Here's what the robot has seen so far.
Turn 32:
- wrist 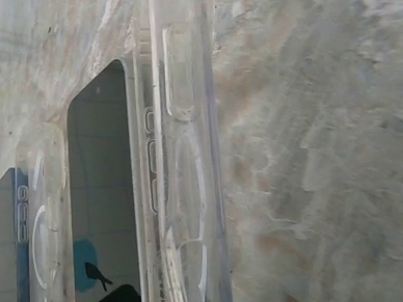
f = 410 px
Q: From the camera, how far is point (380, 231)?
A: 9 centimetres.
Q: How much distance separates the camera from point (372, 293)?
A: 8 centimetres.
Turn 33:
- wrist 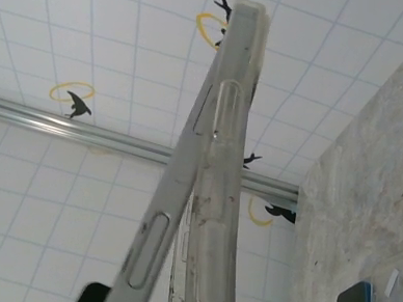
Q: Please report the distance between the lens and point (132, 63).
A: 70 centimetres.
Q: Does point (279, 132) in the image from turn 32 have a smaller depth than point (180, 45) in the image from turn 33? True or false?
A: True.
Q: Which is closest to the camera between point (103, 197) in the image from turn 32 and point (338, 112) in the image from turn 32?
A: Point (338, 112) in the image from turn 32.
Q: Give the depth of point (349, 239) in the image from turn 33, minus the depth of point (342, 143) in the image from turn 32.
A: 45 centimetres.
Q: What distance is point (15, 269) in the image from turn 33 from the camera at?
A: 70 centimetres.
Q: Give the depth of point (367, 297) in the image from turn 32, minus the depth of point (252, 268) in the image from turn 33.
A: -71 centimetres.
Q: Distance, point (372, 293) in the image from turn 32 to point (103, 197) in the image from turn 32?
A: 12 centimetres.
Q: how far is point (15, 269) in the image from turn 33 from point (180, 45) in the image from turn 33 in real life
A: 48 centimetres.
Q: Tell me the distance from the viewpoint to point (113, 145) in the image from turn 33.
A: 85 centimetres.
